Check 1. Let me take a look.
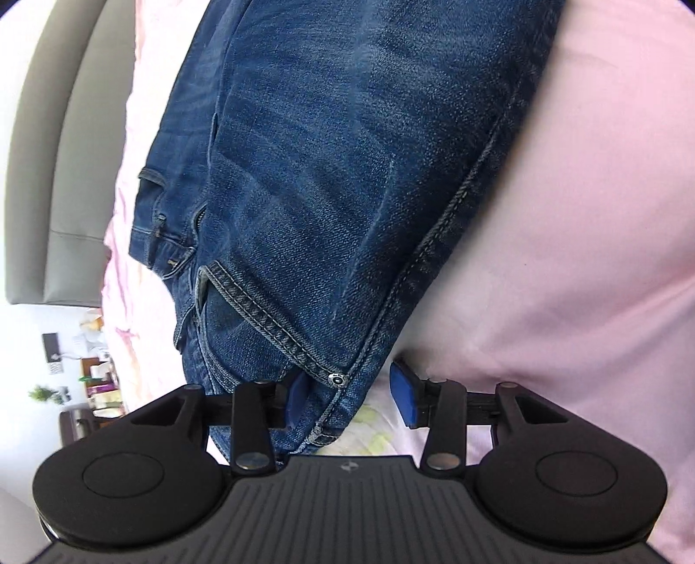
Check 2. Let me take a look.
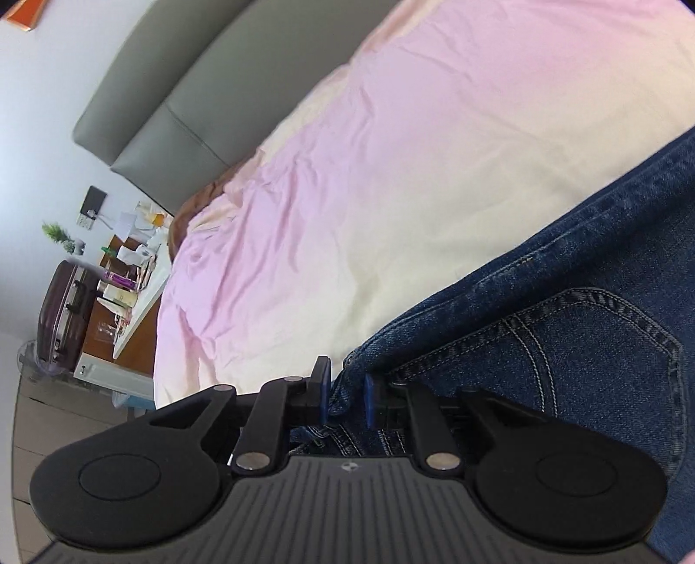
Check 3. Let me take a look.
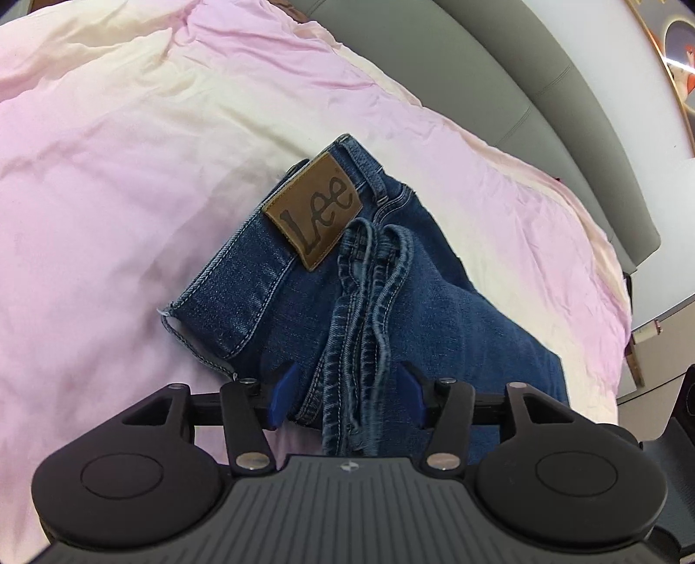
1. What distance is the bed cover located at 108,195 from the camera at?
About 0.156 metres.
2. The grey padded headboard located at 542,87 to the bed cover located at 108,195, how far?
About 1.079 metres.
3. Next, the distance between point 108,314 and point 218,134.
About 0.177 metres.
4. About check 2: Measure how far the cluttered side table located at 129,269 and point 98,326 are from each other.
About 0.310 metres.
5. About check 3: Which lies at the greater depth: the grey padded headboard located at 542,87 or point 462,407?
The grey padded headboard located at 542,87.
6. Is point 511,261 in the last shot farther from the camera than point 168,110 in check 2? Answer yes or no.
No.
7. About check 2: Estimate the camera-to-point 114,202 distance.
About 1.009 metres.
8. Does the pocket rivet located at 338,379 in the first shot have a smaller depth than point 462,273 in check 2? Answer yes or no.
Yes.
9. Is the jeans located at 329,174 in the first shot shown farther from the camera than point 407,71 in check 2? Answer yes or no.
No.
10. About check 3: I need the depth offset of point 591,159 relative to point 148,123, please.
About 0.637 metres.
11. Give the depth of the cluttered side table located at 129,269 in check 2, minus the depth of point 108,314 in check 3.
1.007 metres.
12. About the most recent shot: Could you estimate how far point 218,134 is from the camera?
About 0.237 metres.
